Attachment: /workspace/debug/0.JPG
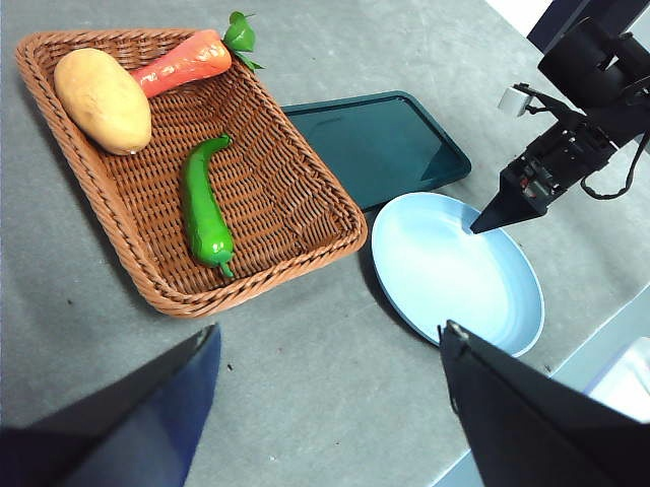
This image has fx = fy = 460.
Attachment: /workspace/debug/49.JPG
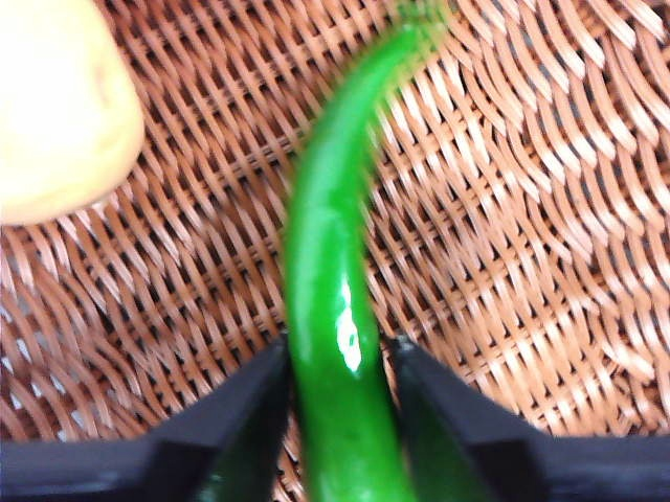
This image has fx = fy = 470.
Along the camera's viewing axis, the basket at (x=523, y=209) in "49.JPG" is 6 inches out.
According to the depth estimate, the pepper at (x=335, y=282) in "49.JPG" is 4 inches from the camera.
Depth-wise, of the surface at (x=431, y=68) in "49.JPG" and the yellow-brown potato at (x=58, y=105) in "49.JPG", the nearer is the yellow-brown potato at (x=58, y=105) in "49.JPG".
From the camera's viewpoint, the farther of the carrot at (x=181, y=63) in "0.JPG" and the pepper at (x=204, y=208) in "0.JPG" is the carrot.
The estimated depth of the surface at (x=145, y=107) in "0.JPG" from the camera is 15 inches.
